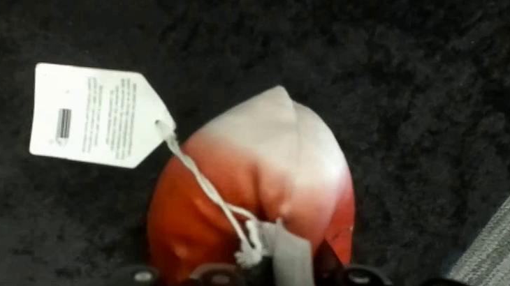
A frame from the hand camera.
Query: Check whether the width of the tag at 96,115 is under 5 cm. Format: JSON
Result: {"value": true}
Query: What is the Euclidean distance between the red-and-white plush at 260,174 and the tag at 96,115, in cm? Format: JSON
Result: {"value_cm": 6.6}
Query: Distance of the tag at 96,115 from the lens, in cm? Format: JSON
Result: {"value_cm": 17.8}
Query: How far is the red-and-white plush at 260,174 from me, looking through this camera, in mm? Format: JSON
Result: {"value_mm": 144}
